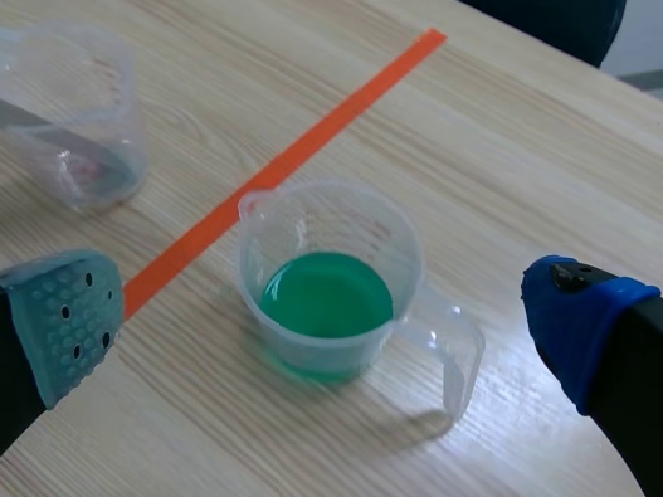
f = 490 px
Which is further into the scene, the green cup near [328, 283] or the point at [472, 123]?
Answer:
The point at [472, 123].
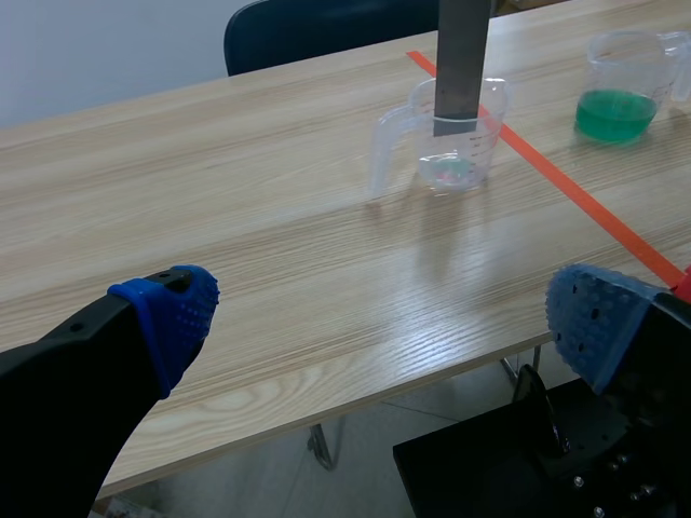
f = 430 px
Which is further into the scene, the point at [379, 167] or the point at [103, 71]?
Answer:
The point at [103, 71].
